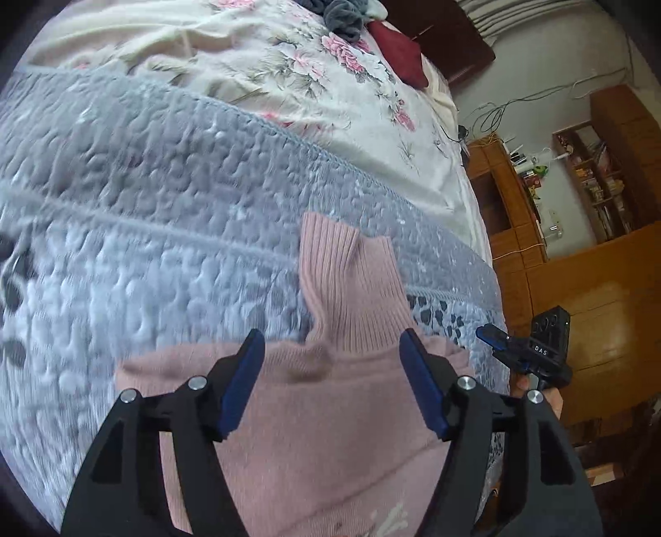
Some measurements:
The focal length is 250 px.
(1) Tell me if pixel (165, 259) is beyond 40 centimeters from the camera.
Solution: No.
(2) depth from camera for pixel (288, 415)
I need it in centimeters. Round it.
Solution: Pixel (288, 415) sits about 19 centimeters away.
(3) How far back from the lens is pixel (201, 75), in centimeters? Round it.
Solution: 19 centimeters, roughly.
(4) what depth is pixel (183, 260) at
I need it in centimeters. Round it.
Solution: The camera is 17 centimeters from pixel (183, 260).
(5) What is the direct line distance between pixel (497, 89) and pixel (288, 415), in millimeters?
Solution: approx 2230 millimeters
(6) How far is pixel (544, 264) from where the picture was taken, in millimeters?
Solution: Pixel (544, 264) sits about 1269 millimeters away.
